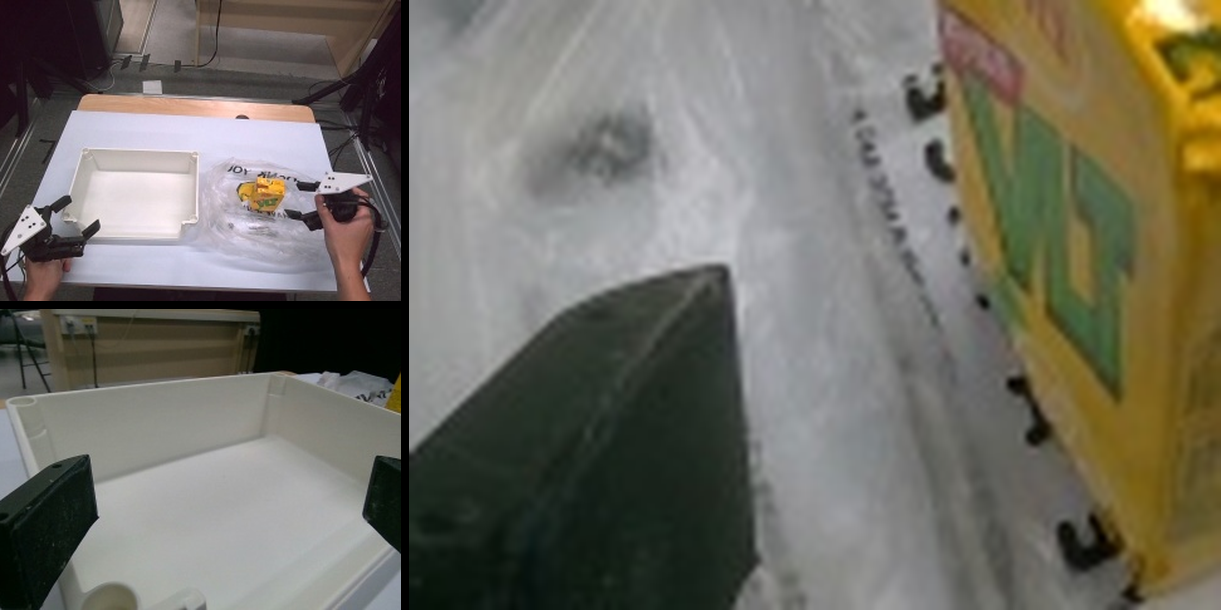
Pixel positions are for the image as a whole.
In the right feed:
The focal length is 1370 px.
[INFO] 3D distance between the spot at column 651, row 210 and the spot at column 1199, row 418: 11.8 centimeters
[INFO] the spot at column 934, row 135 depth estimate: 23.4 centimeters
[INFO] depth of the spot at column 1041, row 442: 20.2 centimeters
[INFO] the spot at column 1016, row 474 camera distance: 20.0 centimeters
